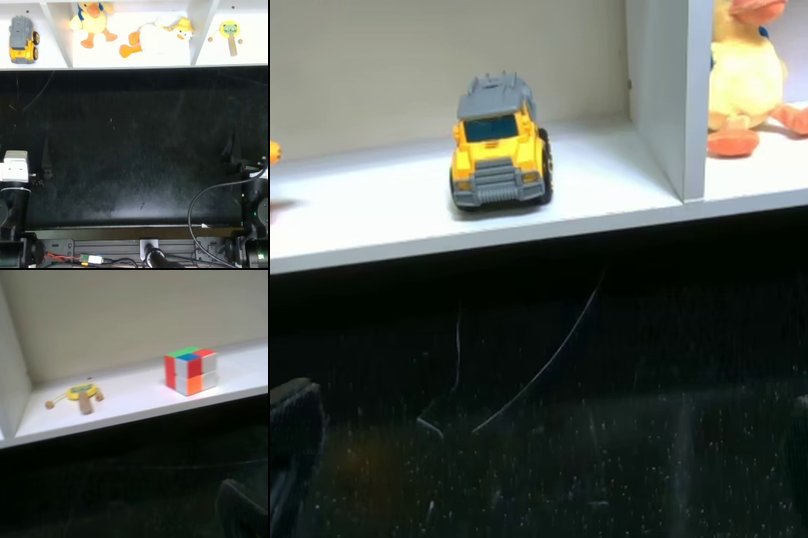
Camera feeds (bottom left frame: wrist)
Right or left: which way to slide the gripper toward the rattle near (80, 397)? left
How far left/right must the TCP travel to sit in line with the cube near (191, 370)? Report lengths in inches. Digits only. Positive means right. 4.3
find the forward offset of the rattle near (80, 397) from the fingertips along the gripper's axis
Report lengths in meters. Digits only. 0.247
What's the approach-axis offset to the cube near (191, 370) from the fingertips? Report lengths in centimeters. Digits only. 22.0
